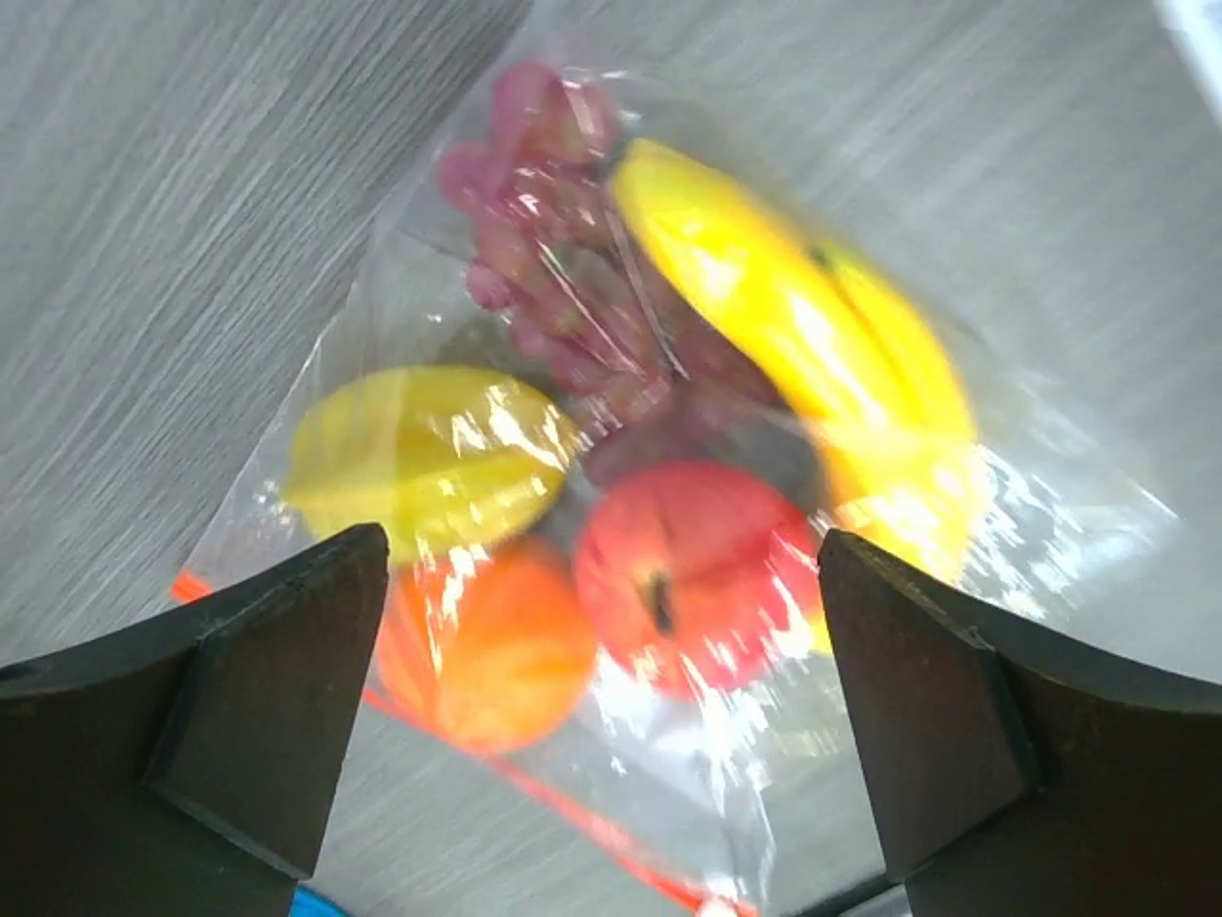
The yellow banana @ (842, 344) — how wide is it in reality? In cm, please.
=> 4.1 cm.
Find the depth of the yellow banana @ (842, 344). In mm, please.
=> 188 mm.
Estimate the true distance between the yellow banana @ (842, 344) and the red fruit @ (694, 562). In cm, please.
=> 7.4 cm.
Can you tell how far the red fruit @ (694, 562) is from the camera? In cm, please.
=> 21.6 cm.
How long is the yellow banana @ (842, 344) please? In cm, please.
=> 13.1 cm.
